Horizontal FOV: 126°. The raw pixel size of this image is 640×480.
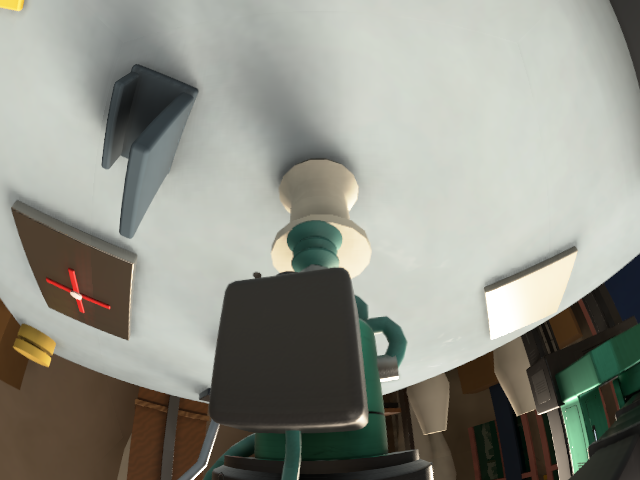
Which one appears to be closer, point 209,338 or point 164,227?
point 164,227

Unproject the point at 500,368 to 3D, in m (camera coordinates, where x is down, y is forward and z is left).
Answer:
(0.830, 1.506, -1.165)

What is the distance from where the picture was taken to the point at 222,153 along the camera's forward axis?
15.5cm

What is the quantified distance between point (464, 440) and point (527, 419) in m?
0.835

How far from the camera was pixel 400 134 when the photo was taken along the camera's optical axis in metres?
0.150

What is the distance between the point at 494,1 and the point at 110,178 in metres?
0.249

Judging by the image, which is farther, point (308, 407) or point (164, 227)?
point (164, 227)

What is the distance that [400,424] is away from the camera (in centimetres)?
235.3

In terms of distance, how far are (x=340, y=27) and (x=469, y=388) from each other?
306.0 centimetres

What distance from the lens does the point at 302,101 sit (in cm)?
13.5

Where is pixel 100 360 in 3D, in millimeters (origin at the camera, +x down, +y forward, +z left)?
(272, 488, 495)

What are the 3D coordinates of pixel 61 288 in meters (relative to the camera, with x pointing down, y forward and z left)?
(0.055, 0.237, 0.295)

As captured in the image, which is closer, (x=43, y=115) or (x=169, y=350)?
(x=43, y=115)

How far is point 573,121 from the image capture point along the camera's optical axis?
132 mm

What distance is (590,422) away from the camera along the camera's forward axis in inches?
16.10

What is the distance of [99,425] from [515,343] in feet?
9.461

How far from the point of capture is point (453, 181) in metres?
0.174

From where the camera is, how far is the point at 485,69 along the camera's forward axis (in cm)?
11.8

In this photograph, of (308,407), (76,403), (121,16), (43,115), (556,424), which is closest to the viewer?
(308,407)

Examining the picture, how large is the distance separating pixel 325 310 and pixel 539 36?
0.174 meters

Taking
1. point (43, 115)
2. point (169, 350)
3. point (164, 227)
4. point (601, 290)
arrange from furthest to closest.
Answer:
point (601, 290) → point (169, 350) → point (164, 227) → point (43, 115)

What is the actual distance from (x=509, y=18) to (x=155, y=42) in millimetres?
176

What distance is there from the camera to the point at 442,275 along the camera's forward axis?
0.253 m
